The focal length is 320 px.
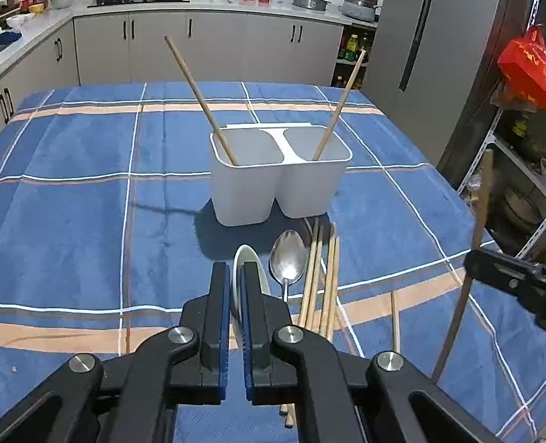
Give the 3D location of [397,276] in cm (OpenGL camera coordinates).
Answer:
(14.9, -6.8, -35.7)

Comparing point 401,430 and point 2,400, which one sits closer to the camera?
point 401,430

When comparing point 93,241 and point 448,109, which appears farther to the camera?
point 448,109

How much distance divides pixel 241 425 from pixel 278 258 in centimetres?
17.2

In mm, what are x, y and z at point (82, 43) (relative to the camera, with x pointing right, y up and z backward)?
(-1249, 1167, -1593)

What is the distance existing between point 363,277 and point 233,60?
2.11m

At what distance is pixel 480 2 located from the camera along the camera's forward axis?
0.98m

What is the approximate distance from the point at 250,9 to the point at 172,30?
55.5 centimetres

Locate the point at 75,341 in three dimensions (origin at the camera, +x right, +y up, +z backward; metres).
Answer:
(-0.171, -0.113, -0.231)

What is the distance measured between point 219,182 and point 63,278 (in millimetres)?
193

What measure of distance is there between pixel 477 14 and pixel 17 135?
1746 millimetres

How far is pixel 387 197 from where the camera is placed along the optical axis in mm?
461

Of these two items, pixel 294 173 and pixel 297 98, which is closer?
pixel 294 173

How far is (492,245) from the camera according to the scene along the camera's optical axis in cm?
42.3

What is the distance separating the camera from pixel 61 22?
1.25 meters

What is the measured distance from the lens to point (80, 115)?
478 mm

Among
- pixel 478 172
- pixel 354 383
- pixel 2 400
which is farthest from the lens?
pixel 478 172

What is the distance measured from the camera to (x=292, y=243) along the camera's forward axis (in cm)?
34.2

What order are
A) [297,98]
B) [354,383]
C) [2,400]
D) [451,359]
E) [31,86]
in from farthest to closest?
1. [31,86]
2. [297,98]
3. [451,359]
4. [2,400]
5. [354,383]

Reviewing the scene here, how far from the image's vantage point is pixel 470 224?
45.1 centimetres

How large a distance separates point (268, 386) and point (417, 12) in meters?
1.97

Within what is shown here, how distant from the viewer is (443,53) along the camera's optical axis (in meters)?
1.31

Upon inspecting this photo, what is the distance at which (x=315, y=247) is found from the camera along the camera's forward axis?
0.36 metres
